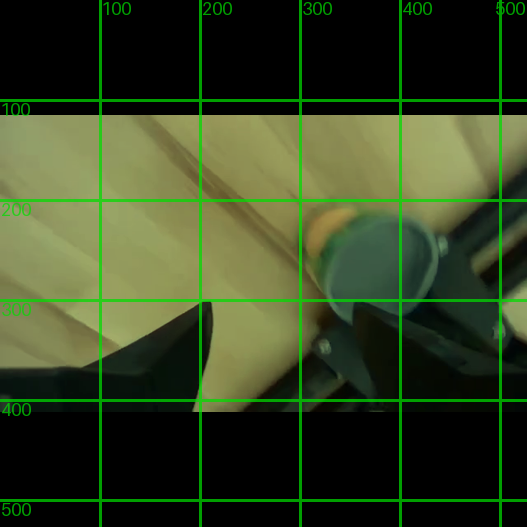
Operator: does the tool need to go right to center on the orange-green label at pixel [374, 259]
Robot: yes
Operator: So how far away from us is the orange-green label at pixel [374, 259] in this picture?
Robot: 15.1 cm or so.
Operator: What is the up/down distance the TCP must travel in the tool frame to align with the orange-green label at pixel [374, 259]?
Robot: 0.6 cm up relative to the gripper axis.
